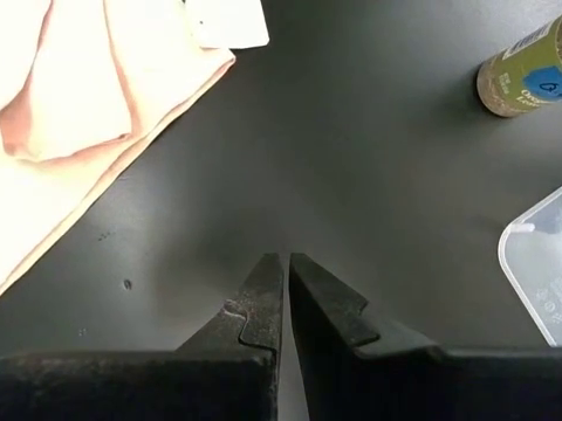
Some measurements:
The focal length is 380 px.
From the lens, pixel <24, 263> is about 8.5 inches away.
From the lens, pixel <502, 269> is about 10.5 inches away.
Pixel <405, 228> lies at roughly 10.1 inches from the camera.
